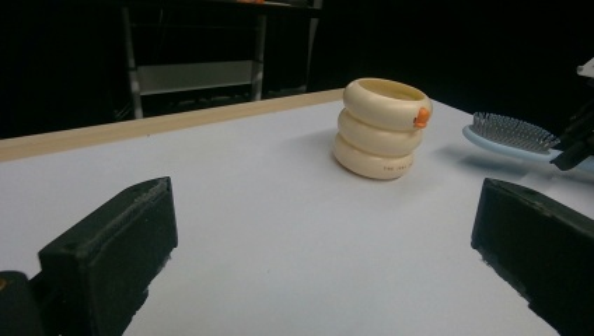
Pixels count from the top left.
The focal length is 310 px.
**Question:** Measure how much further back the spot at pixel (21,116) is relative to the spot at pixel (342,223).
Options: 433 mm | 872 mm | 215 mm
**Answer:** 872 mm

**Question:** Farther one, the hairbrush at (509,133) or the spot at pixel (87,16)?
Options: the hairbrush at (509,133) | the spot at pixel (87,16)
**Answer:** the spot at pixel (87,16)

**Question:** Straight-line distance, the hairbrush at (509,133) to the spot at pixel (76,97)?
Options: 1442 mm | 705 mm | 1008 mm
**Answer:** 1442 mm

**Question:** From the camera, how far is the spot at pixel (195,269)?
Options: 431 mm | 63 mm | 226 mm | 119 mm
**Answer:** 226 mm

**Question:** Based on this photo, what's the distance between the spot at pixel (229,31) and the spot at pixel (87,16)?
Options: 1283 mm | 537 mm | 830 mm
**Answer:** 830 mm

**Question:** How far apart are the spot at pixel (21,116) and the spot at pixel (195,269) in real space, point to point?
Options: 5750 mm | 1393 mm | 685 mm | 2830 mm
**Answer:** 1393 mm

